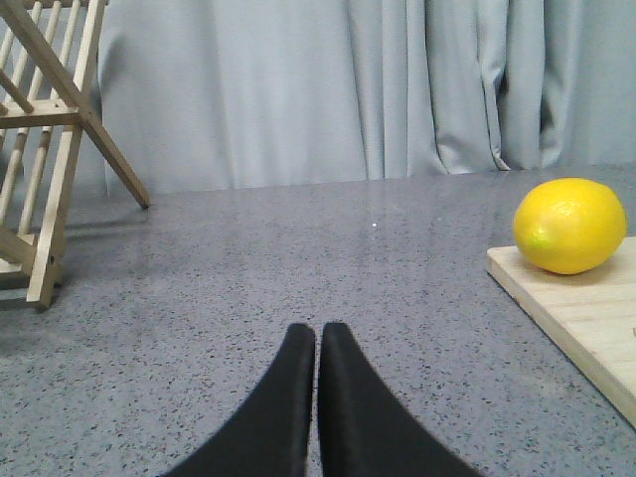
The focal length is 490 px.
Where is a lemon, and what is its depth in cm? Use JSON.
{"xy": [570, 221], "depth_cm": 31.5}
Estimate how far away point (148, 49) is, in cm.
63.8
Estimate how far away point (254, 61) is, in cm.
66.5
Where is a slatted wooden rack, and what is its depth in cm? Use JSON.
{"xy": [56, 79], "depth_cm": 41.4}
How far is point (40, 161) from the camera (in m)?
0.45
